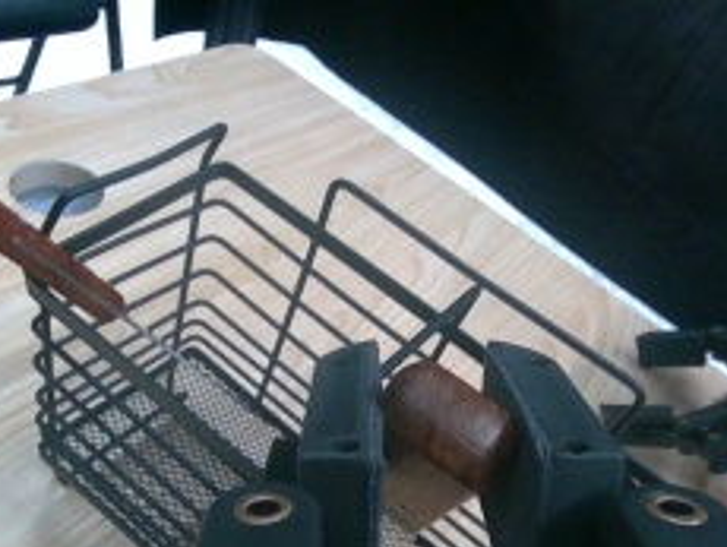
Would carrying the wooden handle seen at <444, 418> to the basket seen at <150, 456> move it farther from the camera or closer to the camera?
Farther.
Estimate the width of the wooden handle: is it below 26mm?
Yes.
In the picture, would the basket seen at <150, 456> be moved right or left to get to the wooden handle?
Right.
